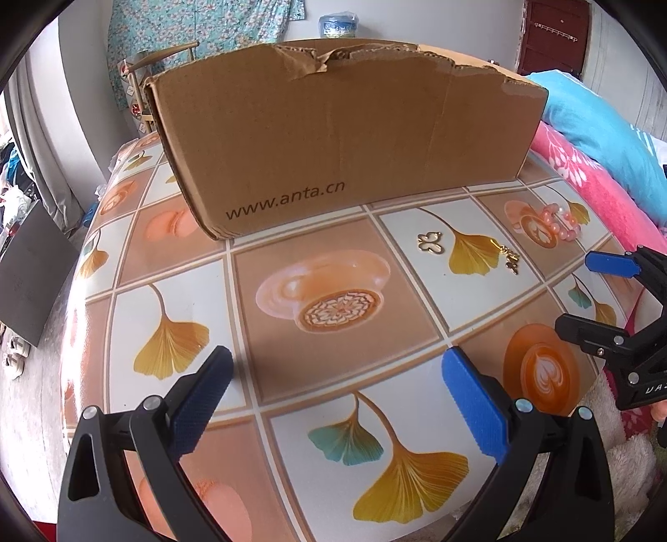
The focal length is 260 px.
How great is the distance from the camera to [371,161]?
0.471ft

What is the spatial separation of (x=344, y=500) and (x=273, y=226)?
0.156 metres

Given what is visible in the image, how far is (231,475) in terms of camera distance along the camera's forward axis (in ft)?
0.260

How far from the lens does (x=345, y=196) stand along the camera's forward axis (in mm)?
161

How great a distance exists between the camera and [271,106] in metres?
0.096

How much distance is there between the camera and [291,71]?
0.085m

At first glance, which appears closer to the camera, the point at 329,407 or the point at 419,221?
the point at 329,407

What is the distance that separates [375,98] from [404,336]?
0.404ft

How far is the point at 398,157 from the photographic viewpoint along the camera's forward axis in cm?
14.7

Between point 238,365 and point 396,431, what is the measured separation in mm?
77

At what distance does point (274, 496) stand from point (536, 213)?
0.926ft

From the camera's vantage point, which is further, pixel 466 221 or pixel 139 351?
pixel 466 221

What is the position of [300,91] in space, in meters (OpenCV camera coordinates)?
(-0.015, -0.088, 0.094)

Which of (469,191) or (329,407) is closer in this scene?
(329,407)

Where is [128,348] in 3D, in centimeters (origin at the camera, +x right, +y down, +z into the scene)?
(-12.1, 3.9, 11.1)

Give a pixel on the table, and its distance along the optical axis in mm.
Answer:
(334, 259), 146 mm

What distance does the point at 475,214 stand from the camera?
171 mm

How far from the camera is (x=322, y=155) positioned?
0.130 m
